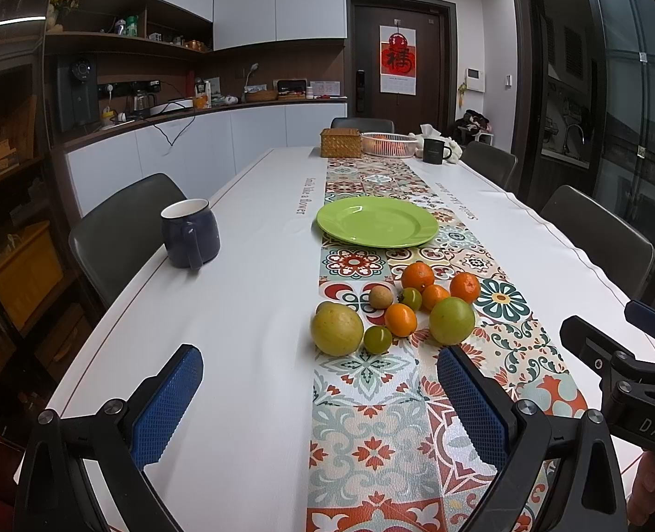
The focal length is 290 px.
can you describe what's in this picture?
a long white dining table with a patterned strip down the middle holds fruit, a green plate, mugs and baskets, with black gripper arms in front and a kitchen counter behind.
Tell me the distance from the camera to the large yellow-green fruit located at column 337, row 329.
It's 0.249 m away.
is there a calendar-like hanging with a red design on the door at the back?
yes, there is
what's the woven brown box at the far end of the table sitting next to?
it's next to a round white and pinkish basket.
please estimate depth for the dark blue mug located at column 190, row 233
About 0.351 m from the camera.
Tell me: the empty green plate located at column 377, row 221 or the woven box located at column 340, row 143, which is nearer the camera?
It looks like the empty green plate is nearer.
